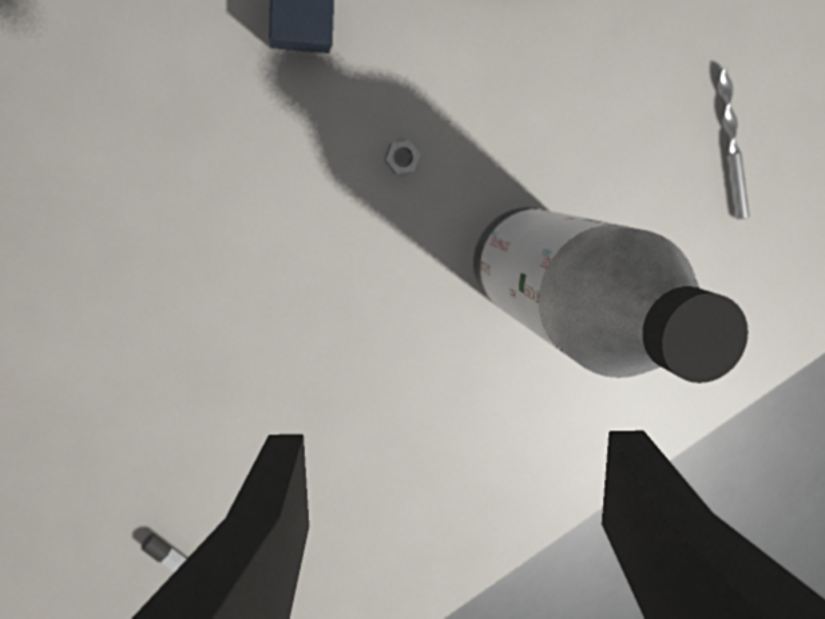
whats the distance to the nut @ column 409, row 165 from the gripper fingers
I need it in cm.
24.1
whats the distance to the cube from the gripper fingers
I need it in cm.
25.0
whats the distance to the bottle from the gripper fingers
I need it in cm.
12.7
whats the distance to the drill bit from the gripper fingers
I need it in cm.
32.6
whats the distance to the spot at column 322, row 119 from the gripper fingers
I need it in cm.
25.5
whats the distance to the spot at column 555, row 142 from the gripper fingers
I need it in cm.
27.5
Sideways and up-down adjustment to point the claw at the spot at column 328, row 67 (cm)?
left by 5.0, up by 9.0
